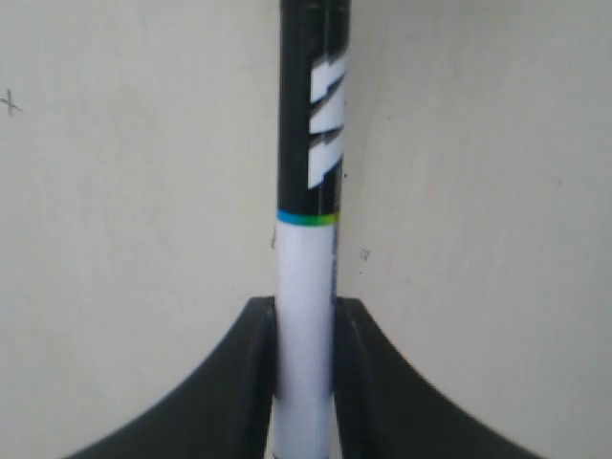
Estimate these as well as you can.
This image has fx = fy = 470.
Q1. Camera-to-spot at pixel <552, 310> range? In centimetres, please. Roughly is fine. Return JSON.
A1. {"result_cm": 16}

Q2. Camera-to-marker @ <309, 238> range? In centimetres, please. Roughly is fine. Return JSON.
A2. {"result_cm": 10}

Q3. Camera-to-spot at pixel <102, 289> range? In centimetres, please. Roughly is fine. Return JSON.
A3. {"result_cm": 20}

